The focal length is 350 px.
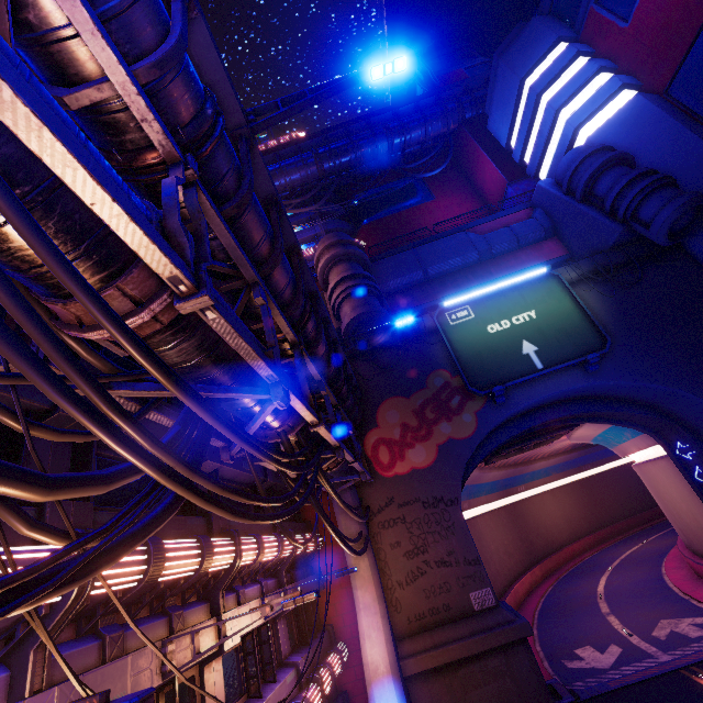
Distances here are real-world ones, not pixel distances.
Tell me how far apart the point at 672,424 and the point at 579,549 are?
3364 cm

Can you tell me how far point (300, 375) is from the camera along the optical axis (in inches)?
326

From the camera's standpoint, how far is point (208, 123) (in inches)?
193

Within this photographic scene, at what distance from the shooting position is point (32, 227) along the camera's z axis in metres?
2.27

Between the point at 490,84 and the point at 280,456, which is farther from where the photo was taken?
the point at 490,84

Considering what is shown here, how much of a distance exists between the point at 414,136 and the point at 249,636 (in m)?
43.1

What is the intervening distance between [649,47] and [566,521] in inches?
1907

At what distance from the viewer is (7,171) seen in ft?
8.02

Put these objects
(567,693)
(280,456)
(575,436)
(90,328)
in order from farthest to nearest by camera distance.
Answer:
(575,436), (567,693), (280,456), (90,328)

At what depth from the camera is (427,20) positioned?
5281 centimetres

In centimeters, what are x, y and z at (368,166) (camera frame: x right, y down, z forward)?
(184, -2001, 3800)

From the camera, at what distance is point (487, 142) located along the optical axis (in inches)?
1406

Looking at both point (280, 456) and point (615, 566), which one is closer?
point (280, 456)

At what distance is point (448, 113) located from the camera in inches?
1455

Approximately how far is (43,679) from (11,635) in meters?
0.75

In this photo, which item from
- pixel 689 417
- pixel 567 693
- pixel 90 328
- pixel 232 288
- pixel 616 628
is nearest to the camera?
pixel 90 328

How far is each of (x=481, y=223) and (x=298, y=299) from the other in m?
22.6

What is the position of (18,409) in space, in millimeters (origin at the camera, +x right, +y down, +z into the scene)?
(-2749, 476, 2898)

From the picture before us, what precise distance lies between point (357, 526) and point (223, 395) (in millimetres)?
12492

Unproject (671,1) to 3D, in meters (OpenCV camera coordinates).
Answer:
(18.06, -19.74, 19.83)

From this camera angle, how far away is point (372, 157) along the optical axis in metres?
38.8

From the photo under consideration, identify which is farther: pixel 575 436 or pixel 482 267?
pixel 575 436

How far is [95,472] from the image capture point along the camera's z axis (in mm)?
3111
